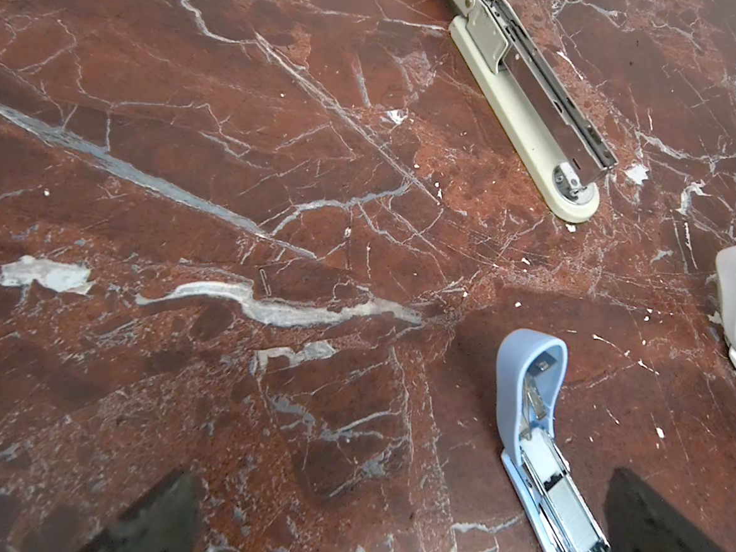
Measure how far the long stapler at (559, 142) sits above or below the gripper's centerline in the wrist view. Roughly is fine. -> Up by 29mm
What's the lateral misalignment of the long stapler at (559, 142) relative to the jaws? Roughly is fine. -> Right by 99mm
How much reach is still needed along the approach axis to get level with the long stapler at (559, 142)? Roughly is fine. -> ~192mm
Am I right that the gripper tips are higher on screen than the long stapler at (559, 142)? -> No
